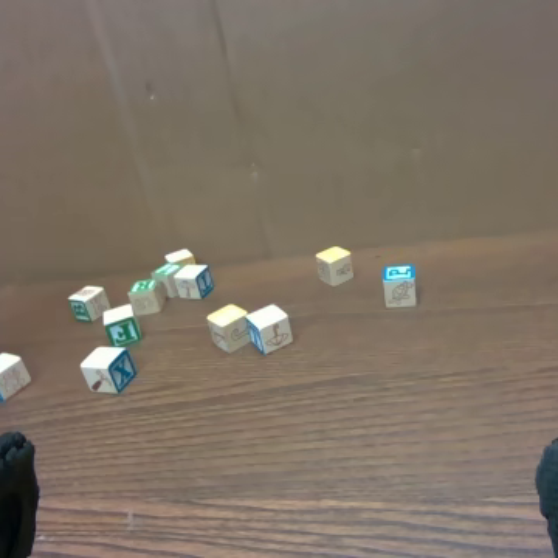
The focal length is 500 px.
(1) What forward advance puts the fingertips level with the whitish cube at 227,320? Answer in cm.
Solution: about 33.5 cm
(2) State whether the whitish cube at 227,320 appears left or right of the gripper.
Solution: left
(3) how far left-right is the small letter cube at 399,273 relative to the hand
Answer in cm.
Solution: right by 9.3 cm
(4) Given the gripper's current pointing direction, how far ahead of the fingertips is the small letter cube at 399,273? Answer in cm.
Solution: about 36.9 cm
